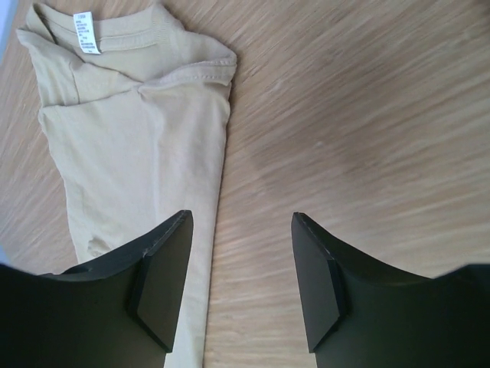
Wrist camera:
- end effector lateral offset to the cloth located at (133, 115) (inches): left: 3.7
- end effector lateral offset to the small white neck label (inches): left: 5.2
- end effector approach offset of the small white neck label (inches): 7.0
- range to the cloth (inches): 10.0
